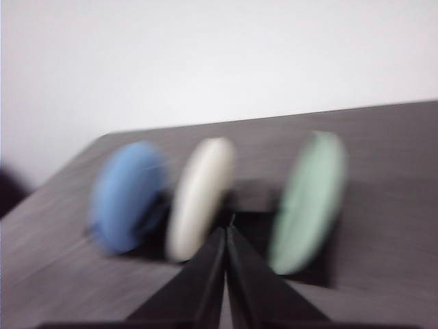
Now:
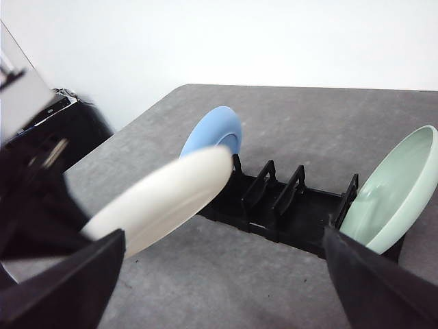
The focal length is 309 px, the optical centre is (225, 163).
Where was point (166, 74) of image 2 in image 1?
[88, 124]
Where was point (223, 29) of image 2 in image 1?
[139, 74]
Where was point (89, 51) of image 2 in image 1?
[1, 110]
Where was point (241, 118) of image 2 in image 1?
[166, 157]
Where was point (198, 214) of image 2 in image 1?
[129, 261]
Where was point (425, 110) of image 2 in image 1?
[330, 128]
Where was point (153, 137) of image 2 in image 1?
[76, 189]
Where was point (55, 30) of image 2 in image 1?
out of view
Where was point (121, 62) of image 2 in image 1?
[37, 117]
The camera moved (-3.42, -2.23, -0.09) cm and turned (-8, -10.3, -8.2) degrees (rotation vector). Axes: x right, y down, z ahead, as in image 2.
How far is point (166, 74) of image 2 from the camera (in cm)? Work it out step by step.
Match in image 1: (88, 124)
Lens distortion: small
Corrected for the turn = (88, 124) rotated by (8, 10.3, 8.2) degrees = (157, 68)
Parallax in x = 157 - 166 = -9 px, too small to triangulate
Depth by eye ≈ 116.4 cm
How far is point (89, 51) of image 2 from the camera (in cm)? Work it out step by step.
Match in image 1: (1, 110)
Lens distortion: small
Corrected for the turn = (1, 110) rotated by (8, 10.3, 8.2) degrees = (82, 46)
Parallax in x = 82 - 89 = -7 px, too small to triangulate
Depth by eye ≈ 136.6 cm
